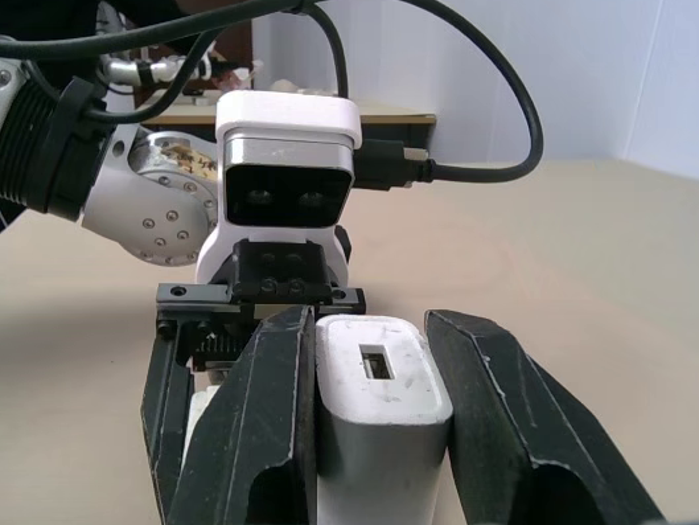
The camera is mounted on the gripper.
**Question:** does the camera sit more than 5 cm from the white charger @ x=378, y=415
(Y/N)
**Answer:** Y

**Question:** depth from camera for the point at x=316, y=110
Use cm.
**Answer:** ~16.4 cm

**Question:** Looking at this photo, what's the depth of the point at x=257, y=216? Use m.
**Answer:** ~0.184 m

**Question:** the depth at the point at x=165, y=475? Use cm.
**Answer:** ~14.0 cm

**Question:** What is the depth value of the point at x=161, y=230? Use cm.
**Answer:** ~24.9 cm

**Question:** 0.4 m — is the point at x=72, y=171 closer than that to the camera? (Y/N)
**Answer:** Y

